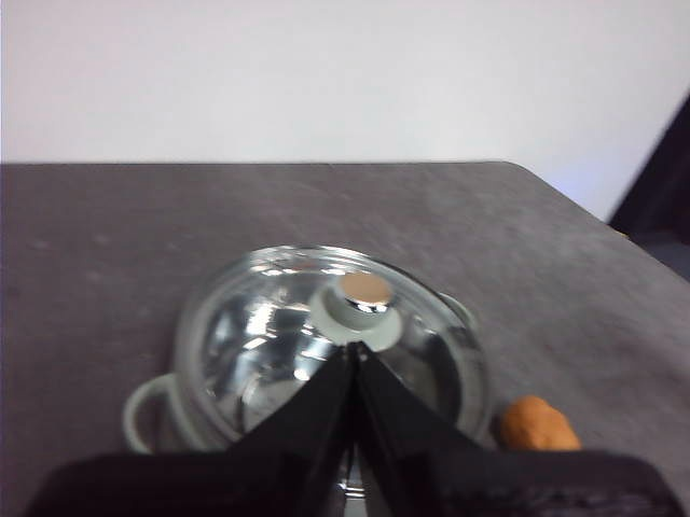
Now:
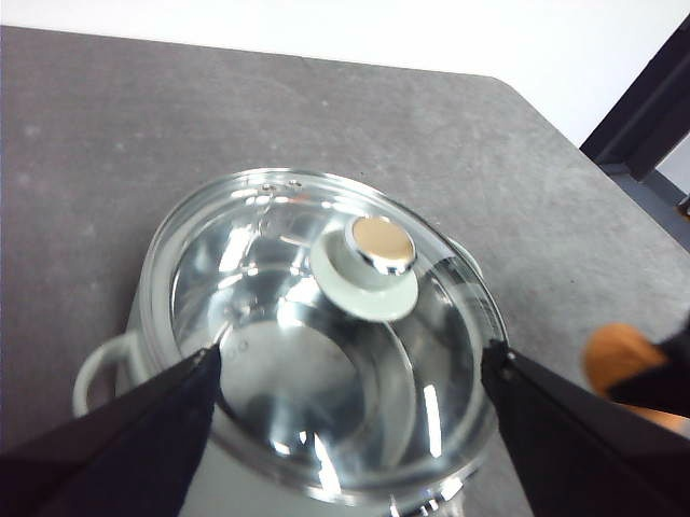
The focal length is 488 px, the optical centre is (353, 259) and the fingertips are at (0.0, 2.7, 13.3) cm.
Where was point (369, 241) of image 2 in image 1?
[355, 290]
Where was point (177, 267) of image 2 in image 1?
[208, 331]
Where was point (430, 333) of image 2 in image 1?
[419, 360]
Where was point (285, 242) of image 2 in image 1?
[298, 310]
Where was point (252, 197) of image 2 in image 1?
[267, 272]
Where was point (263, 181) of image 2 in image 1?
[276, 258]
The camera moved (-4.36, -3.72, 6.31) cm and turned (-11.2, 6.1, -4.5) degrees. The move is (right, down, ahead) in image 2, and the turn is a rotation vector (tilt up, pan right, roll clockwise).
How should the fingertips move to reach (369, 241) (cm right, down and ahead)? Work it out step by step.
In image 1: (355, 290)
Lens distortion: small
Corrected for the turn = (355, 290) rotated by (11.2, -6.1, 4.5) degrees = (304, 192)
Disparity in x = 304 − 369 = -65 px
Pixels from centre = 304 − 353 = -49 px
Depth = (focal length × move right − pixels from centre × move ahead) ÷ disparity = (488 × (-4.36) − (-49) × 6.31) ÷ (-65) = (-2127.68 − (-309.19)) ÷ (-65) = -1818.49 ÷ (-65) = 28.0 cm
Right of the camera = (x − centre x) × depth ÷ focal length = (369 − 353) × 28.0 ÷ 488 = 0.9 cm
Down from the camera = (y − centre y) × depth ÷ focal length = (241 − 259) × 28.0 ÷ 488 = -1.0 cm
From the fingertips = (right, down, depth) − fingertips = (0.9, -1.0, 28.0) − (0.0, 2.7, 13.3) = (0.9, -3.7, 14.7) cm
Between the fingers? no
